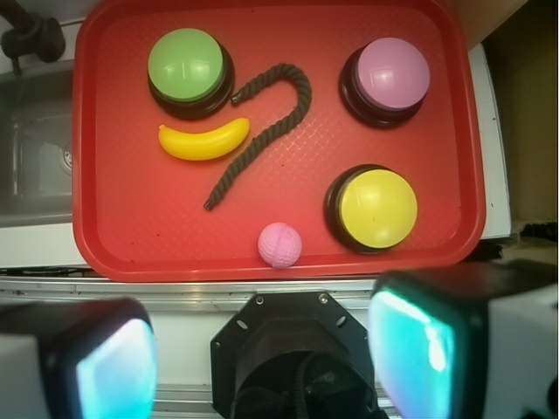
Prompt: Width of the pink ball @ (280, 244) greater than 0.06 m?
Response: No.

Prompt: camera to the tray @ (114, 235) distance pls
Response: 0.287 m.

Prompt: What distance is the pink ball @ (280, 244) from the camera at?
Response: 0.258 m.

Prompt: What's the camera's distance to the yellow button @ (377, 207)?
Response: 0.253 m.

